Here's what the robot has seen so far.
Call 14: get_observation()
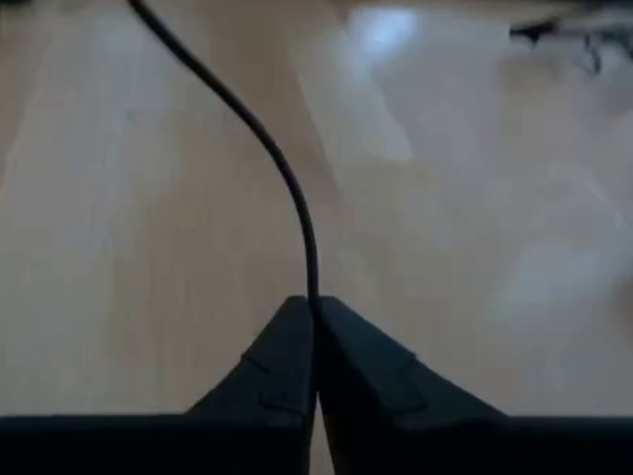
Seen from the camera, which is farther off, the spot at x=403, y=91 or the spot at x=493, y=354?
The spot at x=403, y=91
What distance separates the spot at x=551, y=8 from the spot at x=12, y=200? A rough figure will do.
43 centimeters
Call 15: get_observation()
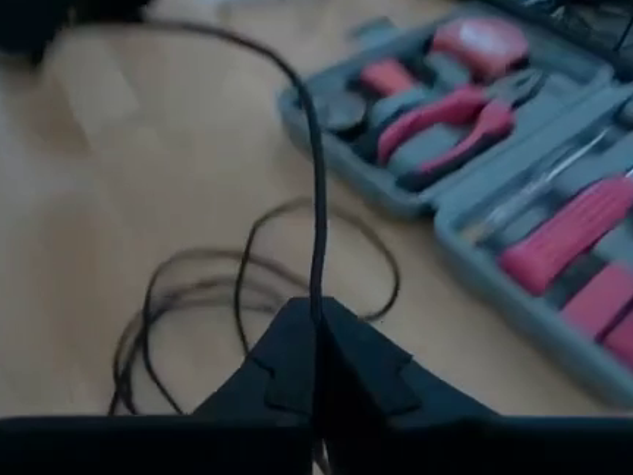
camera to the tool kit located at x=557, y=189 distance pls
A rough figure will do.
28 centimeters
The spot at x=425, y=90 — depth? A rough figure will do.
33 centimeters
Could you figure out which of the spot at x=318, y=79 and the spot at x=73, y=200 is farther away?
The spot at x=318, y=79
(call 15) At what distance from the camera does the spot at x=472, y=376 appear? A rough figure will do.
22 centimeters
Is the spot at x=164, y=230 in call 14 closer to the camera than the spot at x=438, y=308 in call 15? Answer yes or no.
Yes
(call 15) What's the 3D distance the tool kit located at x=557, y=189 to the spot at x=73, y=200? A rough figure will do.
27 centimeters
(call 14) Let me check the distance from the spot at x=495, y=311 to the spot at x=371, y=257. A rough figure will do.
5 centimeters
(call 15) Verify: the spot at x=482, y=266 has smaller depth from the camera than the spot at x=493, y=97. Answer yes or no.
Yes
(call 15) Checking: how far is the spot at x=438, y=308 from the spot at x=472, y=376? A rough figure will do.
4 centimeters
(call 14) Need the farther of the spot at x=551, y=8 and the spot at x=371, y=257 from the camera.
The spot at x=551, y=8
